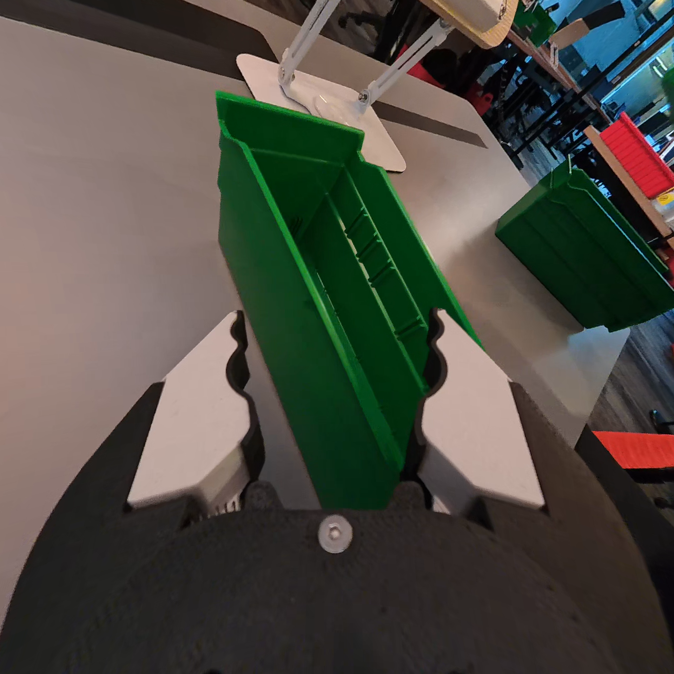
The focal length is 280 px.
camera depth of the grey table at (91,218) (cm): 19.0
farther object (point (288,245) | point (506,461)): point (288,245)
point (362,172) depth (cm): 21.0
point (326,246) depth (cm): 24.6
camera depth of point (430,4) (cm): 27.4
